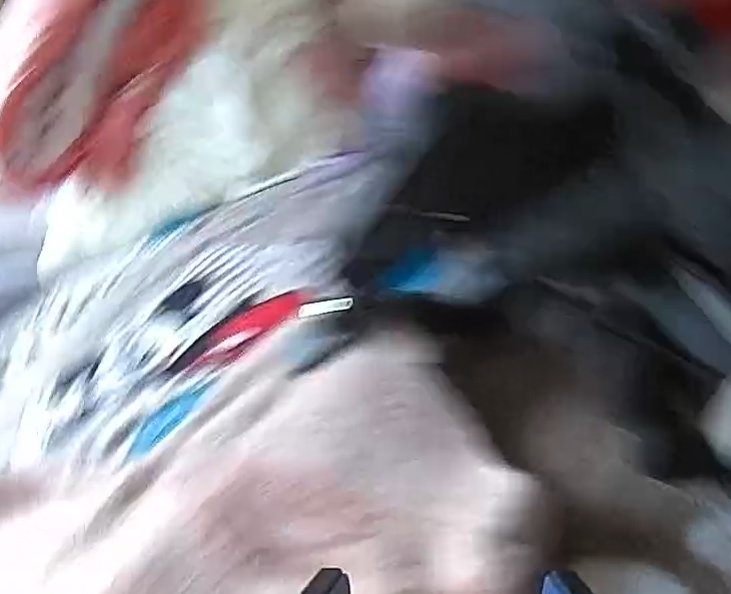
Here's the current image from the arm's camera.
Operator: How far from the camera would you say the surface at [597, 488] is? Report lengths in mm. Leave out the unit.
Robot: 209
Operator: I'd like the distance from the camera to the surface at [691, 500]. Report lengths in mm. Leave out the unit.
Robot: 186
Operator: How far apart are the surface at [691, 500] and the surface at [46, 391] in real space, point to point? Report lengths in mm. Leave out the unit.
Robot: 563
